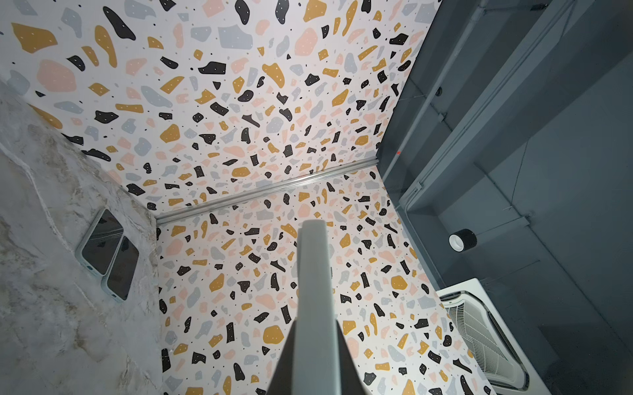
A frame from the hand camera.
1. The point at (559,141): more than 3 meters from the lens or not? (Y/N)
N
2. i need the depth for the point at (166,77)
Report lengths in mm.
486
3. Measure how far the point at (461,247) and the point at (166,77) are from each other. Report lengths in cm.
233.3
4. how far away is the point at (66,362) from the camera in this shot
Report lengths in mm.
355
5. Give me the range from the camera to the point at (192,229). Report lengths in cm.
85.1
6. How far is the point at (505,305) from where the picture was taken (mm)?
2008
